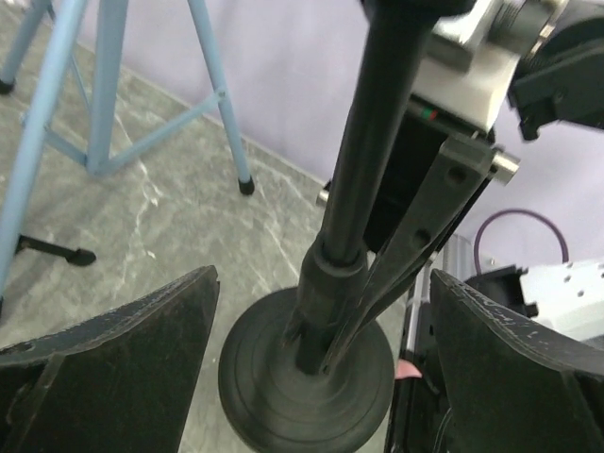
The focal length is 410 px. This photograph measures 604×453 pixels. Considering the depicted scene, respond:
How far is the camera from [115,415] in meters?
0.085

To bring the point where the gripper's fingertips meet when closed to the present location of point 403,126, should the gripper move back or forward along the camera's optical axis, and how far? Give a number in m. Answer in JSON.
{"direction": "forward", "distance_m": 0.028}

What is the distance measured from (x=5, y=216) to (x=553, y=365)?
13.00 inches

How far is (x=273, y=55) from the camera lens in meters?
0.590

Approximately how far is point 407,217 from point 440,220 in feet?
0.047

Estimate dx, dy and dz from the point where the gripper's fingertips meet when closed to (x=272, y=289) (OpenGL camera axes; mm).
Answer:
(-38, -49, -294)

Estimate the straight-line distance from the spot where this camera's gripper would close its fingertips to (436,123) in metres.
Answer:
0.084

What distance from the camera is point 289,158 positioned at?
677 mm

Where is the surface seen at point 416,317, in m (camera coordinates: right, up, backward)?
(0.143, -0.113, -0.493)

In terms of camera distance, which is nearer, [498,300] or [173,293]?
[173,293]

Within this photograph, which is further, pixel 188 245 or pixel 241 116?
pixel 241 116

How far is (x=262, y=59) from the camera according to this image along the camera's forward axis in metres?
0.598

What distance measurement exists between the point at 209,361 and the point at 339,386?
0.536ft

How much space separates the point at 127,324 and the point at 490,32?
14.7cm

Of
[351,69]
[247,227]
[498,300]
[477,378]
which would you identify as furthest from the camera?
[351,69]

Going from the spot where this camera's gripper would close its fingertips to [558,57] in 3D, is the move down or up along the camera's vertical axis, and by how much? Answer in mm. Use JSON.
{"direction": "up", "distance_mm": 106}

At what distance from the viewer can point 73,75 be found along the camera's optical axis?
1.829 ft

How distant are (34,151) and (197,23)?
0.165 meters

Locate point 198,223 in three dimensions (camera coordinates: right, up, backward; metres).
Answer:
(-0.114, 0.004, -0.468)

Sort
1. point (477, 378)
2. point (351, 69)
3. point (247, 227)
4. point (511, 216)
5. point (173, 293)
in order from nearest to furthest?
1. point (477, 378)
2. point (173, 293)
3. point (247, 227)
4. point (351, 69)
5. point (511, 216)

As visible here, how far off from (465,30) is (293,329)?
0.144 meters

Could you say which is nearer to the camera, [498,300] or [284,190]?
[498,300]

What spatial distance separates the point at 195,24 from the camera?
0.352m

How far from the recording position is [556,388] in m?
0.060

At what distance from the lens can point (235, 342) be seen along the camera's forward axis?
9.86 inches

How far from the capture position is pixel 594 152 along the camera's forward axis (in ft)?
1.730

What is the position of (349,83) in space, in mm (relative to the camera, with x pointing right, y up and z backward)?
(69, 204, -578)
